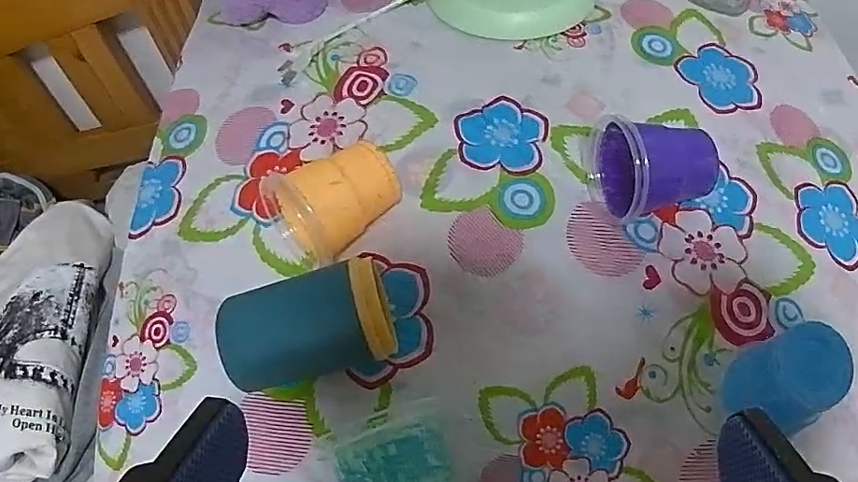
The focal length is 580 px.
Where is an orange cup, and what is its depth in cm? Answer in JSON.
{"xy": [336, 200], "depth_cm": 36.8}
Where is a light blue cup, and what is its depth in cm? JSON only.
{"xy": [789, 371], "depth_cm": 27.7}
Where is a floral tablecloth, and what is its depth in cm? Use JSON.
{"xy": [539, 279], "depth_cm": 39.8}
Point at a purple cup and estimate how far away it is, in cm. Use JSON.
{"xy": [651, 167], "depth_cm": 36.4}
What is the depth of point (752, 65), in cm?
50.4
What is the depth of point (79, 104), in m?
0.693
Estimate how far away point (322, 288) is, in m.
0.336
